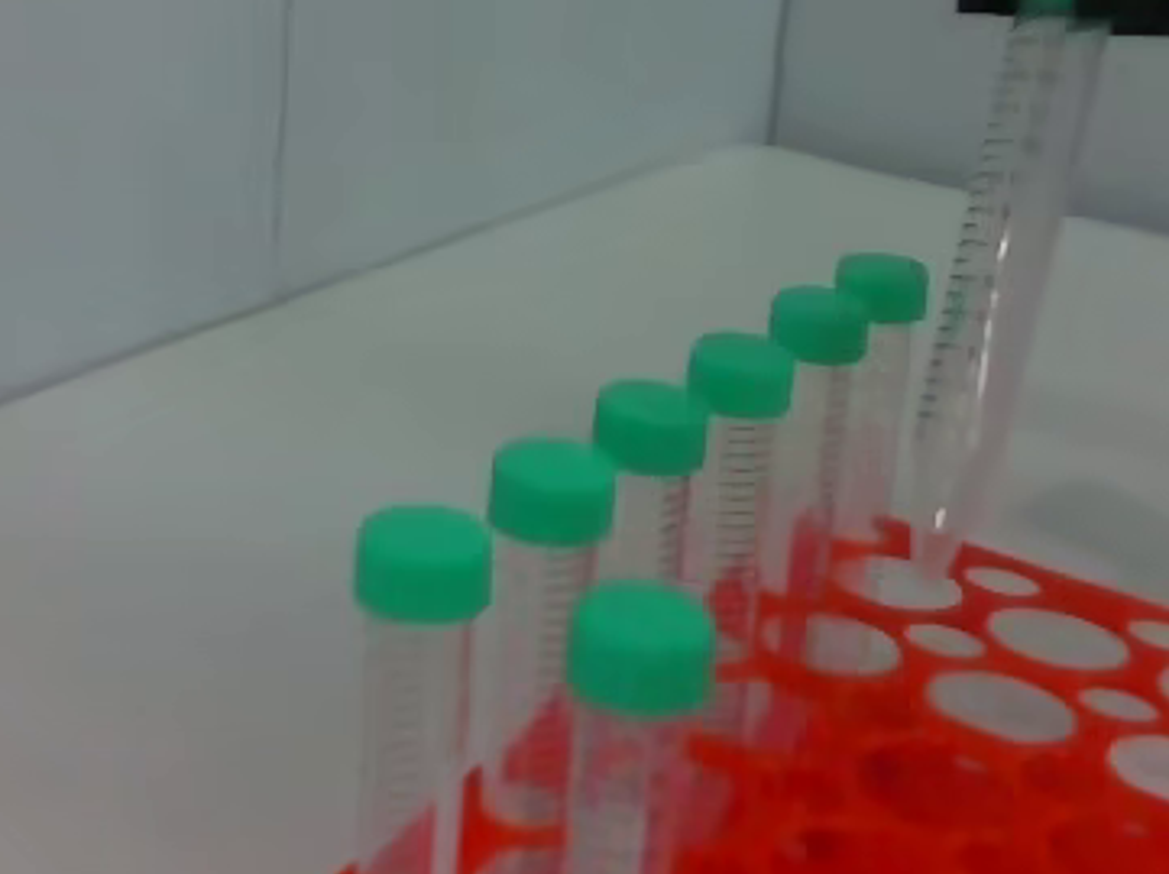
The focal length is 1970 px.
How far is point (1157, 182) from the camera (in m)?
0.911
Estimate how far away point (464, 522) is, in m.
0.305
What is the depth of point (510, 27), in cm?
79.5
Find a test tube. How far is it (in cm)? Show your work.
Position in the image: (642, 645)
Opposite edges: (572, 785), (688, 790)
Span in pixels = sqrt((688 - 572)**2 + (790 - 785)**2) = 116 px
True span ~ 1.7 cm
Distance from the camera = focal length * true span / span in pixels = 1970 * 1.7 / 116 = 28.9 cm
